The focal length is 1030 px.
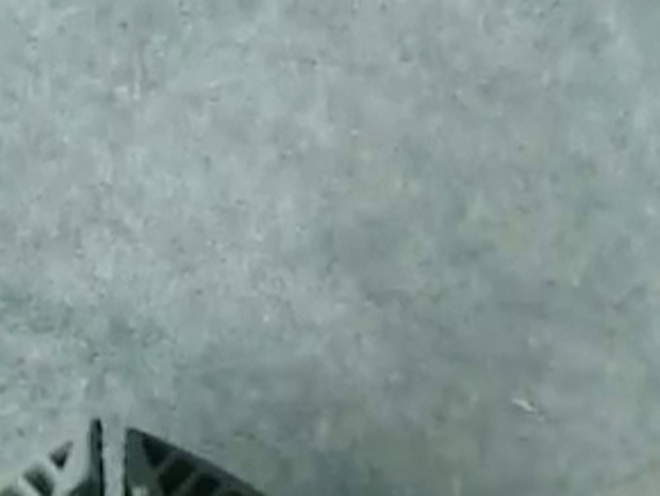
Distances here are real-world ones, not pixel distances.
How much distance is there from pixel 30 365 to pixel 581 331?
110 mm

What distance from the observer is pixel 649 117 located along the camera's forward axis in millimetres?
236

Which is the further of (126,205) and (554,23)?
(554,23)

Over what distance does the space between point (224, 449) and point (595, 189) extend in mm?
97

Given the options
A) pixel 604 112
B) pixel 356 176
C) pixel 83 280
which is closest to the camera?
pixel 83 280

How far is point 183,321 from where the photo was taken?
0.622 ft

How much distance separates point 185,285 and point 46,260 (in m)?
0.026

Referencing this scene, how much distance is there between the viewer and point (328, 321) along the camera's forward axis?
199 mm

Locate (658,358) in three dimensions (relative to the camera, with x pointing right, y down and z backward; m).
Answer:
(0.066, 0.023, -0.219)

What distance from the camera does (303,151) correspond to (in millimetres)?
208

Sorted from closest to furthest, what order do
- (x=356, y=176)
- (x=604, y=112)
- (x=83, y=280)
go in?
(x=83, y=280)
(x=356, y=176)
(x=604, y=112)

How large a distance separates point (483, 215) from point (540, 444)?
0.047 meters

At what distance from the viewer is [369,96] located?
8.50 inches

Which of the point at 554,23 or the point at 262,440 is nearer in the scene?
the point at 262,440

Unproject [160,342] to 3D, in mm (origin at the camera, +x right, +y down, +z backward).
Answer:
(-31, 17, -187)

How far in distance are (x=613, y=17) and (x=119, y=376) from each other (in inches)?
5.39

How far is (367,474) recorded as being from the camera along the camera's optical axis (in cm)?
19.2

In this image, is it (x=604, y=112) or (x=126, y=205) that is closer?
(x=126, y=205)

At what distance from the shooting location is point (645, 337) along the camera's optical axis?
0.219m

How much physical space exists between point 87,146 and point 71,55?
0.019m

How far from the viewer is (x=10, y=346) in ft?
0.583

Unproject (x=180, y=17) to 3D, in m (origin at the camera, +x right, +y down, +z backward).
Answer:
(-0.030, -0.047, -0.208)

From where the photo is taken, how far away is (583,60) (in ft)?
0.771
